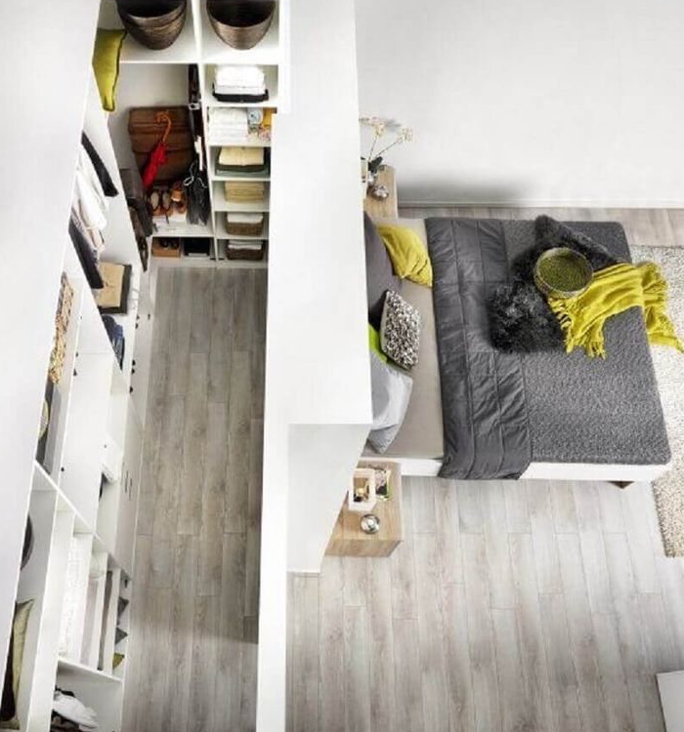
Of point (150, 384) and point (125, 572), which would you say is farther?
point (150, 384)

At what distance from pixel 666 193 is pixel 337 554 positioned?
9.27 feet

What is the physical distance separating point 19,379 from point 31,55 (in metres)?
1.06

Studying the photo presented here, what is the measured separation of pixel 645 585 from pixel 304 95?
262 cm

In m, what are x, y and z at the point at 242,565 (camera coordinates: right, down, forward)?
(-0.45, 0.90, 3.28)

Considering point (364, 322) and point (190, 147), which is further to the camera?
point (190, 147)

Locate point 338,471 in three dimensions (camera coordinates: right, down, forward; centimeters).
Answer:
(-1, 32, 222)

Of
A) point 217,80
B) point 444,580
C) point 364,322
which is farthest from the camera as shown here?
point 444,580

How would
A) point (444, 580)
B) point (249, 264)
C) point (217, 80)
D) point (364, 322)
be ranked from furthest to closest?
1. point (249, 264)
2. point (444, 580)
3. point (217, 80)
4. point (364, 322)

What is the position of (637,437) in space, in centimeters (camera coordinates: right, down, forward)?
(130, 32, 319)

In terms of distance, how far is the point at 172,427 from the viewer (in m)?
3.55

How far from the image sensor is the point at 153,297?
3.83 meters

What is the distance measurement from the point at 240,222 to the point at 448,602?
2018mm

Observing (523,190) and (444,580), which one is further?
(523,190)

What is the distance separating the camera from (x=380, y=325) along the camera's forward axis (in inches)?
121

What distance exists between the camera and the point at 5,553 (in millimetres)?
1655

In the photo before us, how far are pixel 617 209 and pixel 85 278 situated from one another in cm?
316

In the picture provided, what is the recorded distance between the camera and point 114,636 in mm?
2913

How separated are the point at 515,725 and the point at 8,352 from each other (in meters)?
2.53

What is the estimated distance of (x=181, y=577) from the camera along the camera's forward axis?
3.25 meters

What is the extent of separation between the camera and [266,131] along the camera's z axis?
298 centimetres

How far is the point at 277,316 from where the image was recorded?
2.10 m

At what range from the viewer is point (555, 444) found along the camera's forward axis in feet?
10.3
